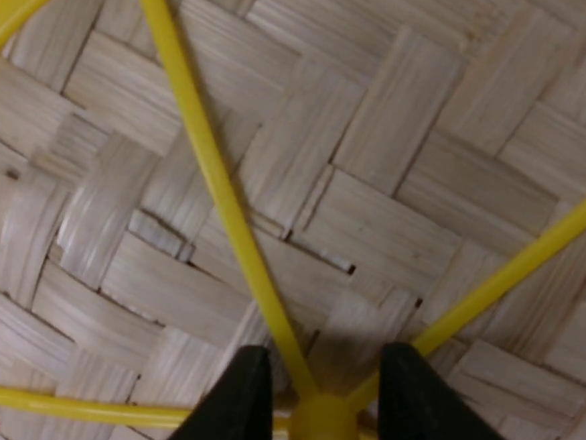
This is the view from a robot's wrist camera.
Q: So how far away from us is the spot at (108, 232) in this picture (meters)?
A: 0.122 meters
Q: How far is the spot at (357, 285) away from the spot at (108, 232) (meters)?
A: 0.051 meters
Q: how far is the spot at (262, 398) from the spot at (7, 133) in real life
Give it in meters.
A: 0.071 meters
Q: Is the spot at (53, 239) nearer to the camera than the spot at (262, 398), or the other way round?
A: The spot at (262, 398)
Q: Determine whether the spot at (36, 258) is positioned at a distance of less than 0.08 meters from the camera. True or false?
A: False
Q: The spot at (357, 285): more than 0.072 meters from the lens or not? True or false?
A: True
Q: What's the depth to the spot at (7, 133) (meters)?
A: 0.120 meters
